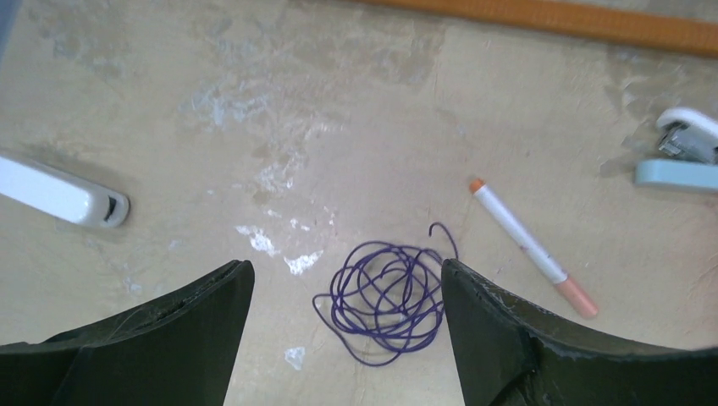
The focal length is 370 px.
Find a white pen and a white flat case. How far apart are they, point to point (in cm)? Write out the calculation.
White pen: pixel (529, 245), depth ≈ 25.8 cm
White flat case: pixel (59, 189), depth ≈ 26.9 cm
Difference across the image ≈ 34.8 cm
Depth difference = 26.9 − 25.8 = 1.1 cm
Total distance = √(difference across the image² + depth difference²) = √(34.8² + 1.1²) = 34.8 cm
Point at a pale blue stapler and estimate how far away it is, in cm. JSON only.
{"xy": [681, 157], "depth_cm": 25.4}
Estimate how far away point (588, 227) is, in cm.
26.4
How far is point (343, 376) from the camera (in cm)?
27.0
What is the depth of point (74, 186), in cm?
26.9
